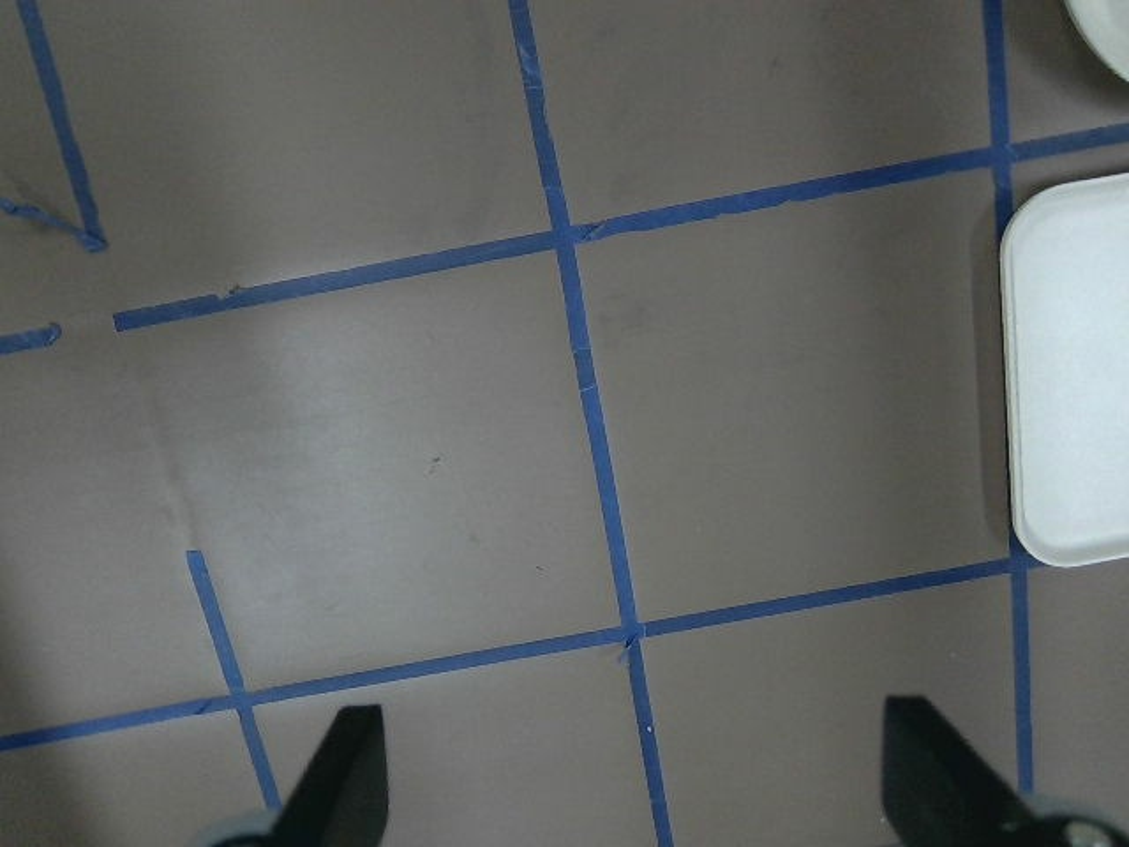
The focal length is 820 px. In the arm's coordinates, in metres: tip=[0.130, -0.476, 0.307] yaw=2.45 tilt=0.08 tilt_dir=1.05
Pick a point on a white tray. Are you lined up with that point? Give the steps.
White tray: at (1064, 254)
Where the gripper would land: (582, 421)
Gap right in the picture ≈ 0.268 m
Gap up in the picture ≈ 0.087 m
Picture right, in the arm's axes = (cos(yaw), sin(yaw)) = (cos(2.45), sin(2.45)) = (-0.770, 0.638)
Picture up, in the arm's axes = (-sin(yaw), cos(yaw)) = (-0.638, -0.770)
Move = gap right × picture right + gap up × picture up = 0.268 × (-0.770, 0.638) + 0.087 × (-0.638, -0.770) = (-0.262, 0.104) m
New position = tip + move = (0.130, -0.476) + (-0.262, 0.104) = (-0.132, -0.372) m
Length of the move = √((-0.262)² + 0.104²) = 0.282 m
Lined up (within 0.02 m)? 0.282 ≥ 0.02, so no
